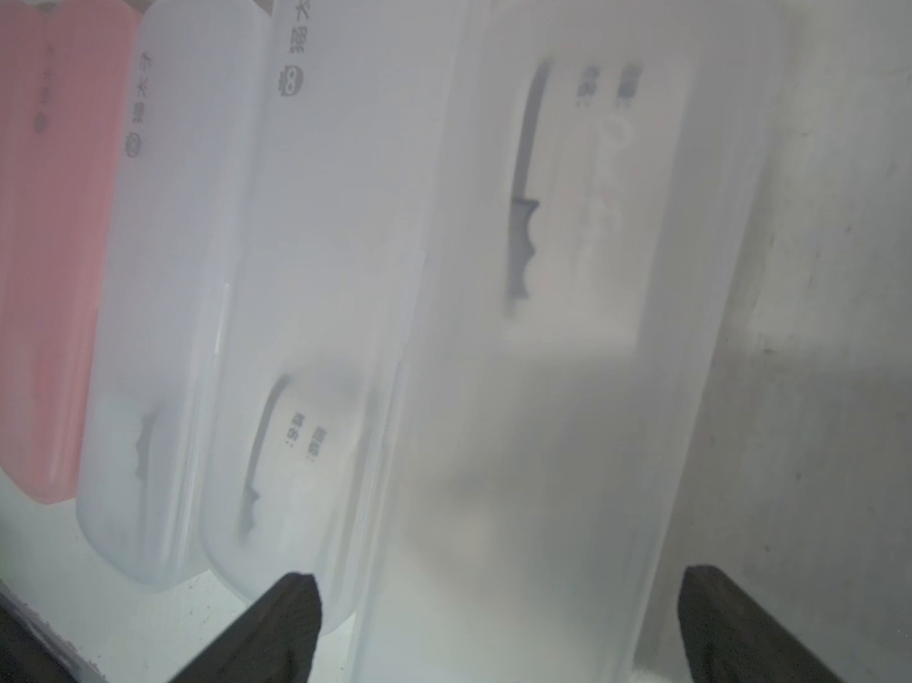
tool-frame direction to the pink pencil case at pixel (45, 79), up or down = up
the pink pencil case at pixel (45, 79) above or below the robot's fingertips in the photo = above
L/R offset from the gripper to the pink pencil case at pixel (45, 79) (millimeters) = left: 209
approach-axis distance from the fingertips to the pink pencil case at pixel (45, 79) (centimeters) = 17.5
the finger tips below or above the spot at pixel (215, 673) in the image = above
